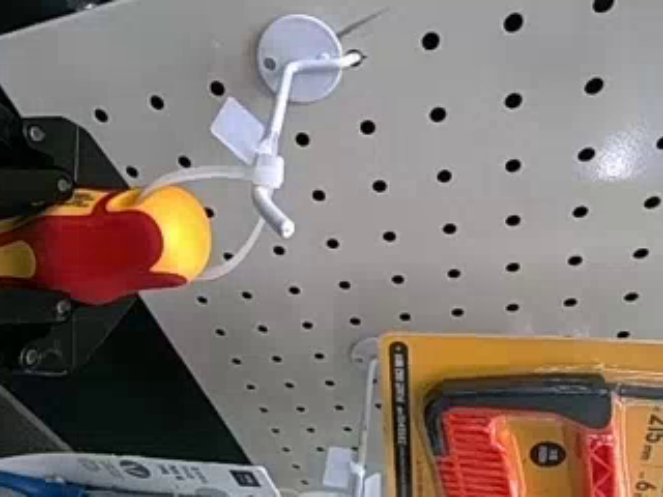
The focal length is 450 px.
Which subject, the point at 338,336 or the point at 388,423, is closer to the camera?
the point at 388,423

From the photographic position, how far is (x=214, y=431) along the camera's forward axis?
0.42 m

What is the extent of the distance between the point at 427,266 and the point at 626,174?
9.5cm

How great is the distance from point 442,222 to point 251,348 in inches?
5.91

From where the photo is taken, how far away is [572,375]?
0.585 ft

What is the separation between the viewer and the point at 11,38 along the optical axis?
18.0 cm

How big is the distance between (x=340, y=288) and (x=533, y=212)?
105 mm

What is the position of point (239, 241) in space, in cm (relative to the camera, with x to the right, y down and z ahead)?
(-4.9, -0.4, 23.6)

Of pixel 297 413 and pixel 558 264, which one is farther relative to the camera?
pixel 297 413

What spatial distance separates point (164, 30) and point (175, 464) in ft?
0.65

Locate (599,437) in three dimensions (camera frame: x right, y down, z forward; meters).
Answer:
(0.105, 0.074, 0.177)

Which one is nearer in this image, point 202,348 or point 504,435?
point 504,435

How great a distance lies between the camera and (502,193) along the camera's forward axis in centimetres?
20.4

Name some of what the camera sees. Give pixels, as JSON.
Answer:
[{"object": "hook", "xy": [280, 104]}]

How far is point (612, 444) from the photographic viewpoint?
6.94 inches

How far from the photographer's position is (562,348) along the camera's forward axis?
0.18 meters

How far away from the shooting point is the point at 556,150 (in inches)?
7.43

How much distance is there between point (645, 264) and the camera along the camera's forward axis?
22.0 cm
